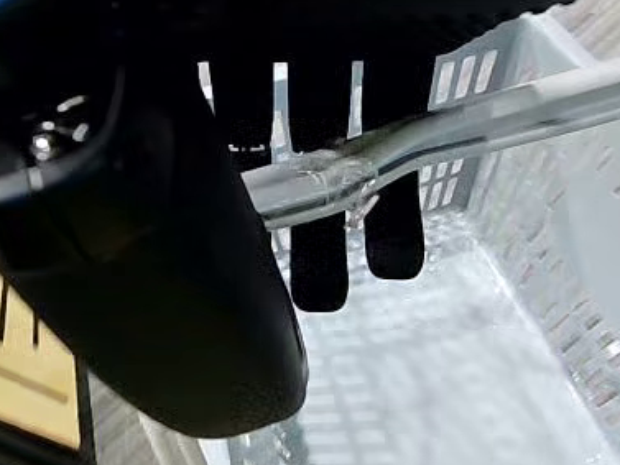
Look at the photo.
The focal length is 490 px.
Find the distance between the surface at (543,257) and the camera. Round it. 14 in
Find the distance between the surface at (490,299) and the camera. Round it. 17 in
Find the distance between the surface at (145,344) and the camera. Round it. 3 in
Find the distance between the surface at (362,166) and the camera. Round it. 4 in
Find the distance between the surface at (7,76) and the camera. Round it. 2 in
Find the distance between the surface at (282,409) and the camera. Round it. 4 in
